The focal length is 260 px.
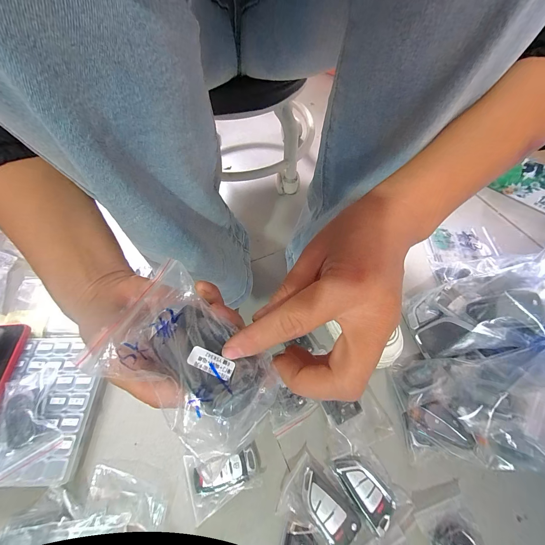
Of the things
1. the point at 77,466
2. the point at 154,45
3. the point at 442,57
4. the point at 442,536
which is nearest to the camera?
the point at 154,45

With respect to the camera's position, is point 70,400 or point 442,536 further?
point 70,400

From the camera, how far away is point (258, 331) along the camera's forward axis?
0.128 m

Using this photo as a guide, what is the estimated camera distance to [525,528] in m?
0.291

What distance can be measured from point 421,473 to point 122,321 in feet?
1.241

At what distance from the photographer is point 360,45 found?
0.522 ft

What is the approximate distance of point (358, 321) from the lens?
12.3 cm

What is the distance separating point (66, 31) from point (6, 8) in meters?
0.016

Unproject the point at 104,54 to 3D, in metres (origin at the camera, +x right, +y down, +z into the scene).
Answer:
(-0.070, -0.091, 0.109)

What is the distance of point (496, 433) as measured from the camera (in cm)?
29.1

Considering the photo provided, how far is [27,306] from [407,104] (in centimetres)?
56.5

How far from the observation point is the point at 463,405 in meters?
0.315

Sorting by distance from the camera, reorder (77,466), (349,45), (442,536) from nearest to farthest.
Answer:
(349,45) → (442,536) → (77,466)

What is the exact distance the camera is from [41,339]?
383mm

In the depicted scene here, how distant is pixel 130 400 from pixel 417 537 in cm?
38.2

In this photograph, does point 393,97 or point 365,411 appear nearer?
point 393,97

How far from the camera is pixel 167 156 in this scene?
0.166 metres

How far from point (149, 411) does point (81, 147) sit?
35.2 cm

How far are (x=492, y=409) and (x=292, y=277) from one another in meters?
0.316

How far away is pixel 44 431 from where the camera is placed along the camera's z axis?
12.10 inches

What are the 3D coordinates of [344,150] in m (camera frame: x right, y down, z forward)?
(0.062, -0.104, 0.221)

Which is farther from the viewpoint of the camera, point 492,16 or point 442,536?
point 442,536

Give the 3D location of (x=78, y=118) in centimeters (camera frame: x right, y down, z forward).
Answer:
(-8.8, -7.0, 11.8)
